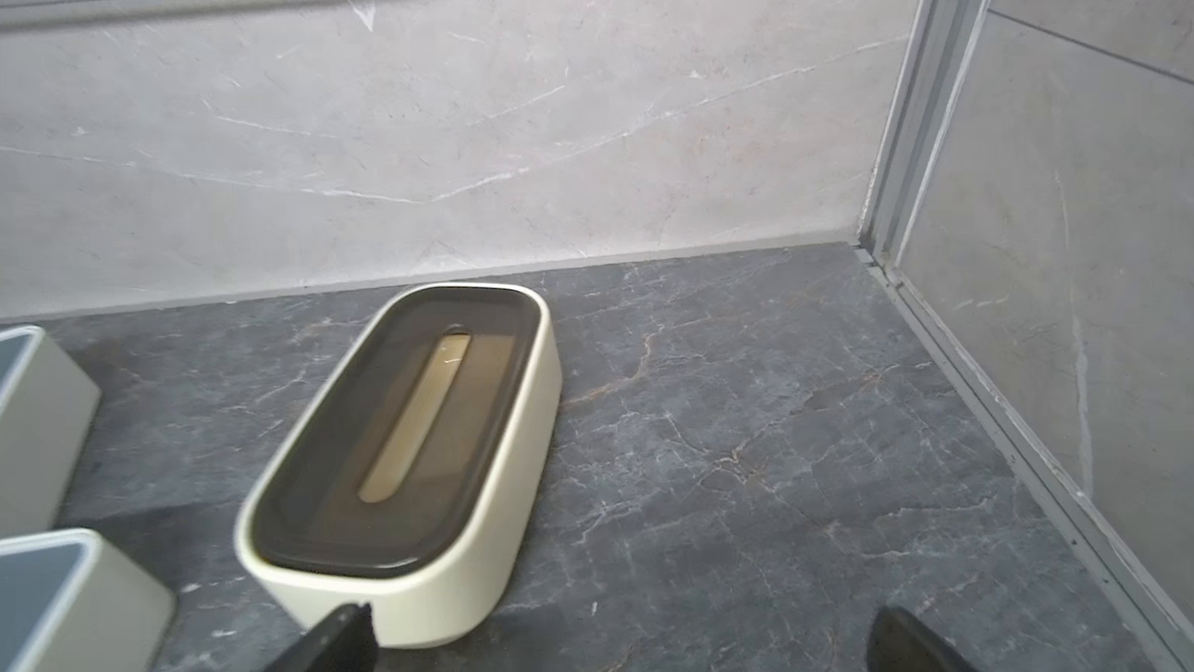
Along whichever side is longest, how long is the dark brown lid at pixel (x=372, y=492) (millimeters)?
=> 180 millimeters
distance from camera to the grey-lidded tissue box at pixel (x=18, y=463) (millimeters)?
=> 324 millimeters
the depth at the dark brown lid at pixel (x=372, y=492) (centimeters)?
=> 24.5 centimeters
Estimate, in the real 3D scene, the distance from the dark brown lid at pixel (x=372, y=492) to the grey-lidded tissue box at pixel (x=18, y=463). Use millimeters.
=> 273 millimeters
